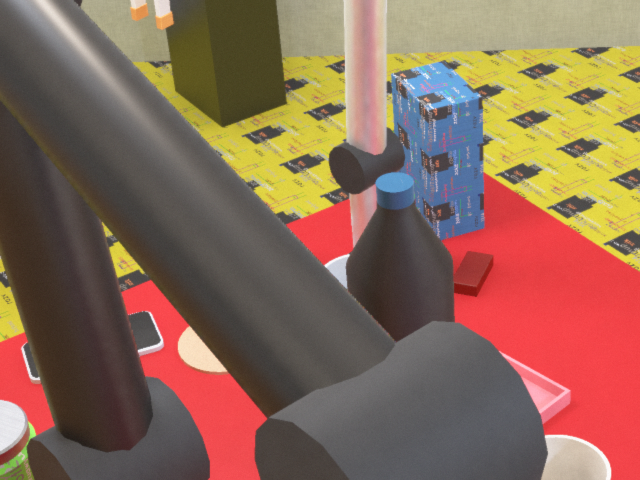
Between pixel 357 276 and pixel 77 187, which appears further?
pixel 357 276

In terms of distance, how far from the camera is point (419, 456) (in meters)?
0.612

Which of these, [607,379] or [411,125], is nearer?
[607,379]

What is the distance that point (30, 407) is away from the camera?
1362 millimetres

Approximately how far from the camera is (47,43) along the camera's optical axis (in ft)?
2.590

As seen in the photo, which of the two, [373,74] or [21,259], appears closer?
[21,259]

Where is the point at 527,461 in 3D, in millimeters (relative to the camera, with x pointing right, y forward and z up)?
(98, 646, -105)

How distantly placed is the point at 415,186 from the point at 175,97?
2.451m

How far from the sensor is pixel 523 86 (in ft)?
12.501

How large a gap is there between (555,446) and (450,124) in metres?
0.440

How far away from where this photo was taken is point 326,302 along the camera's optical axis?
2.216ft

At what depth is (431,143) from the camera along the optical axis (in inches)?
58.11

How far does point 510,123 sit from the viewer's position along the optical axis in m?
3.643

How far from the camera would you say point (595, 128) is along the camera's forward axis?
3586 mm

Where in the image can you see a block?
(472,273)

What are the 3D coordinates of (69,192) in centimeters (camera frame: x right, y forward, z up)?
(-17.0, 92.3, 3.2)

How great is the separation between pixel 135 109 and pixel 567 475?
1.933 ft
